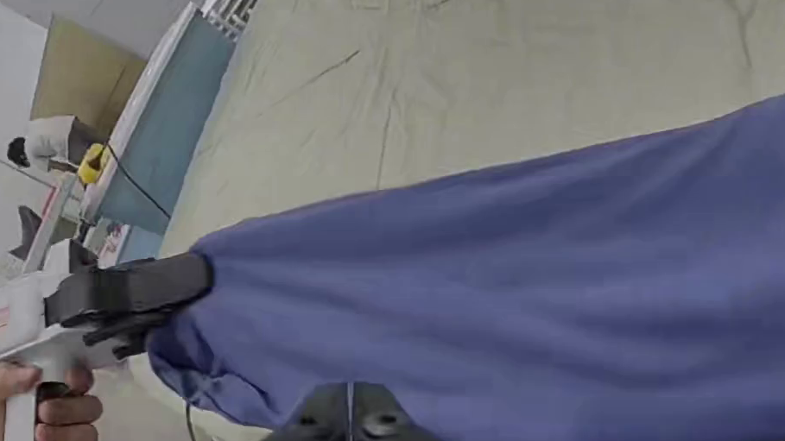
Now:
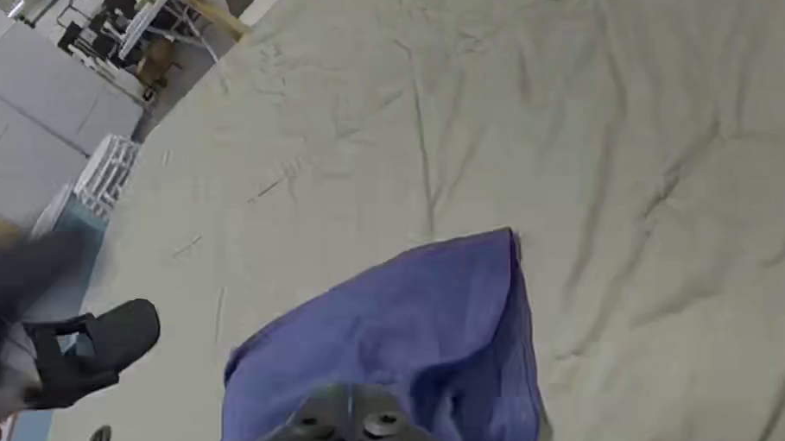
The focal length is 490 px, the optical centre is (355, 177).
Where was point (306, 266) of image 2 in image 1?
[530, 90]
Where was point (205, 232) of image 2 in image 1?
[365, 46]
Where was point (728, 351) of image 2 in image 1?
out of view
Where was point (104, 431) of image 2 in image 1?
hidden
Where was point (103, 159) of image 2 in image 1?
out of view
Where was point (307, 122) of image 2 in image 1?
out of view
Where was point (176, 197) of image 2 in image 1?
[323, 10]
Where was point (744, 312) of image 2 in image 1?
out of view
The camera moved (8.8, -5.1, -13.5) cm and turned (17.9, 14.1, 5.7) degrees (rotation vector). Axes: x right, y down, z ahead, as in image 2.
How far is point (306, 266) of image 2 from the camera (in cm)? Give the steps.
In image 1: (530, 90)
Lens distortion: too large to triangulate
Depth ≈ 49.1 cm
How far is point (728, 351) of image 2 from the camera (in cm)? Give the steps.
In image 1: out of view, so can't triangulate
Depth ≈ 19.0 cm
